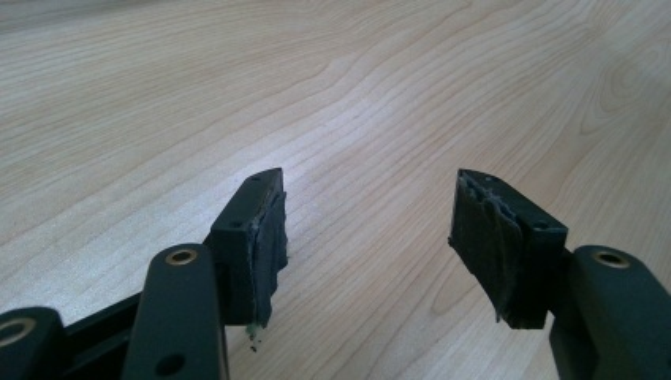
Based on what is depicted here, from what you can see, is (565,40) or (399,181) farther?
(565,40)

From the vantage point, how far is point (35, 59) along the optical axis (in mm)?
141

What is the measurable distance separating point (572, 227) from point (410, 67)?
135 millimetres

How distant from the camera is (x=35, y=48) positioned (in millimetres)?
143

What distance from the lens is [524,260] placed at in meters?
0.071

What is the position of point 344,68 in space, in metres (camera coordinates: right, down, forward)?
(0.005, -0.069, 0.194)

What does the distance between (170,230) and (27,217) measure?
0.148 feet

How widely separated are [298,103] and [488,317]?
137 millimetres

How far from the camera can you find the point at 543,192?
204 mm

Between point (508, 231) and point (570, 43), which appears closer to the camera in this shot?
point (508, 231)

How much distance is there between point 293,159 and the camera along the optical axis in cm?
16.0

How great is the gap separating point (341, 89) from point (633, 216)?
0.207 meters

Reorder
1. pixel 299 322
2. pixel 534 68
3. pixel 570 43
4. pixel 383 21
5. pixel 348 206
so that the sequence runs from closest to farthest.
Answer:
pixel 299 322 → pixel 348 206 → pixel 383 21 → pixel 534 68 → pixel 570 43

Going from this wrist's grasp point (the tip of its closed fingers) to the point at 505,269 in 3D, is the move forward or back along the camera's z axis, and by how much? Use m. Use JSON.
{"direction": "back", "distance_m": 0.035}

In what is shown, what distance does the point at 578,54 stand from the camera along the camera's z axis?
288 mm

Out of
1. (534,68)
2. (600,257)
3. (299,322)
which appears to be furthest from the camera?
(534,68)

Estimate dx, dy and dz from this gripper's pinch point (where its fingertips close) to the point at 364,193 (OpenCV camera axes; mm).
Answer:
(4, 0, 52)

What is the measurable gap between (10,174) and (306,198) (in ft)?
0.353

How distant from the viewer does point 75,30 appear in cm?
15.2

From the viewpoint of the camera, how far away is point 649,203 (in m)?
0.232

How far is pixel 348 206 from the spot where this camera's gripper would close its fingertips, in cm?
4.7

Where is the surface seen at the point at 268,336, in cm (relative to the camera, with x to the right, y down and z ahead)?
(-2.5, 5.4, 12.5)

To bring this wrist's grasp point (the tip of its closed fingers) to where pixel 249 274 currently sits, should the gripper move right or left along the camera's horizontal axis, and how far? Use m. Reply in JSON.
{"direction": "left", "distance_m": 0.028}

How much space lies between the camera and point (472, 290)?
161mm

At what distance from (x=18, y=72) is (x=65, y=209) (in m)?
0.064

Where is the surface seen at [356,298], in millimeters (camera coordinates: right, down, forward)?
(9, 45, 142)

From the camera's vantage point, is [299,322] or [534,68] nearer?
[299,322]
